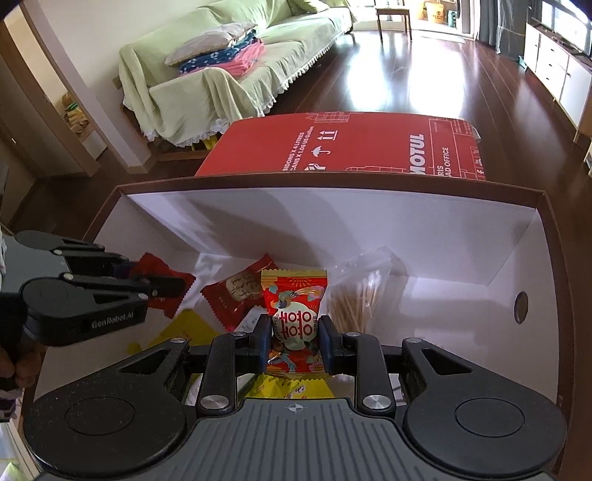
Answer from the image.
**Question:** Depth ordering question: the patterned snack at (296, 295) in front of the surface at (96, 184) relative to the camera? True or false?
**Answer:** true

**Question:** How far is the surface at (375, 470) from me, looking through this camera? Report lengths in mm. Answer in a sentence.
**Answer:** The camera sees the surface at (375, 470) at a depth of 36 mm.

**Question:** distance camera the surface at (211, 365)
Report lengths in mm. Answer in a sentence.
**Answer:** The surface at (211, 365) lies at roughly 73 mm from the camera.

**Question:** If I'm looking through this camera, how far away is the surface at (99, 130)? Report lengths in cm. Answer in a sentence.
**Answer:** The surface at (99, 130) sits 145.3 cm from the camera.

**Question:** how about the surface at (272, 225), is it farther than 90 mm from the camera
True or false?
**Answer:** true

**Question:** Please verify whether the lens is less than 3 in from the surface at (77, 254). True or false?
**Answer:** false

